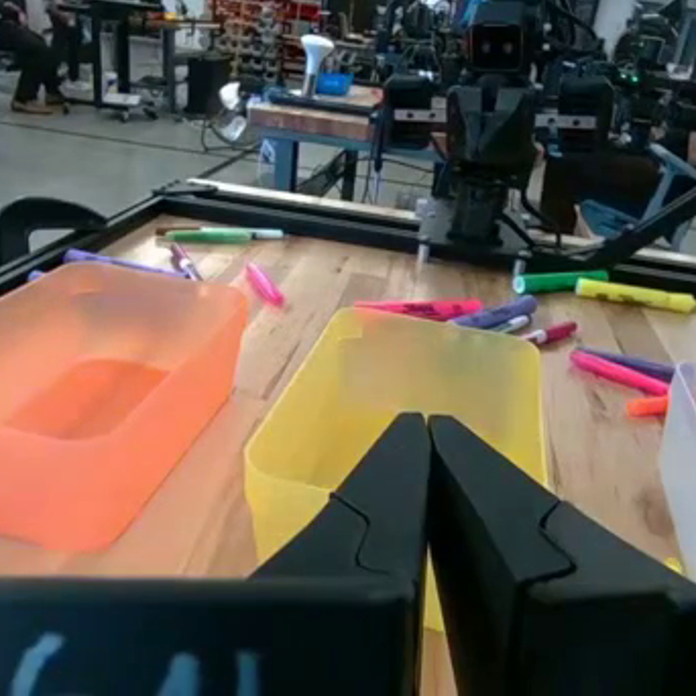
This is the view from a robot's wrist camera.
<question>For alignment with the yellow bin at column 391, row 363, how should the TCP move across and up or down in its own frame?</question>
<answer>left: 0.1 centimeters, down: 10.7 centimeters</answer>
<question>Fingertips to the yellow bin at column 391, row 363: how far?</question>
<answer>31.8 centimeters</answer>
